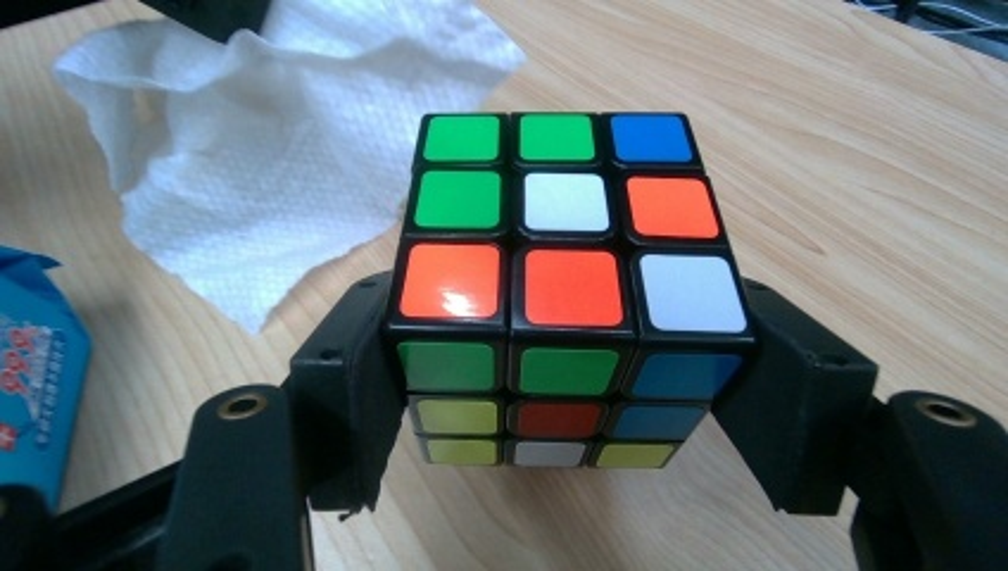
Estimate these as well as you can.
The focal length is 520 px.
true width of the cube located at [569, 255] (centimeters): 4.8
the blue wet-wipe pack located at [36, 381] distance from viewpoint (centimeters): 14.6
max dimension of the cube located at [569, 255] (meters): 0.069
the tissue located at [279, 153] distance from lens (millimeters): 190
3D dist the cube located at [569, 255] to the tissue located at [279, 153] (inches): 6.1
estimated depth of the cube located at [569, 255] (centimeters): 7.4
